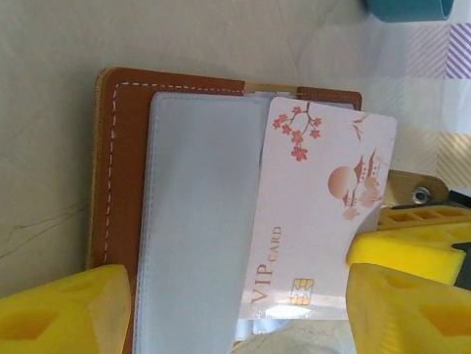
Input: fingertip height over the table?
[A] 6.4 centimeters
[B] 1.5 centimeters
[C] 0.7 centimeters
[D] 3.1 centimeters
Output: [D] 3.1 centimeters
